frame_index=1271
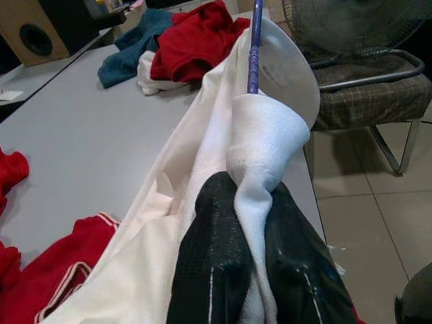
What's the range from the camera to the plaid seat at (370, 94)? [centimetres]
~91.9 centimetres
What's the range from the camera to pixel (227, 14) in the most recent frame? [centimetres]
~67.6 centimetres
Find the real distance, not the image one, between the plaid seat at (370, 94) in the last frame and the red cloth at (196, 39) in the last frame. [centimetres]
~65.2 centimetres
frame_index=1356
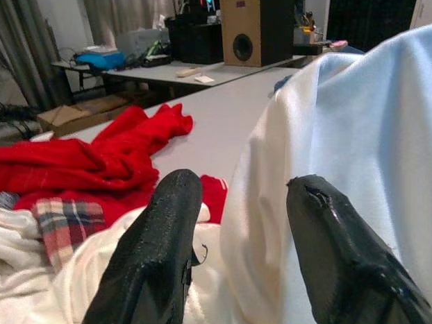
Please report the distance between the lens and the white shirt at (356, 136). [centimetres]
~12.9 centimetres
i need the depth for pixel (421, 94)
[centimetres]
~11.9 centimetres
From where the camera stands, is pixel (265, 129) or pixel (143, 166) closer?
pixel (265, 129)
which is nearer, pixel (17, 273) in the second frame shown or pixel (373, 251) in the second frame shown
pixel (373, 251) in the second frame shown
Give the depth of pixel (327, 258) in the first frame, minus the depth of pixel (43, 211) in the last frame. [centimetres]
-20.7 centimetres
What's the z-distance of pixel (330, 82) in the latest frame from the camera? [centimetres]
~12.8 centimetres
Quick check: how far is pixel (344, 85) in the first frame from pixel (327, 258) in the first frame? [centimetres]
~101.8 centimetres
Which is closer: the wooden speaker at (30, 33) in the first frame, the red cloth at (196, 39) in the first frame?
the red cloth
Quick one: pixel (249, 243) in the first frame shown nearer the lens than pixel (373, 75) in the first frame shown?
yes
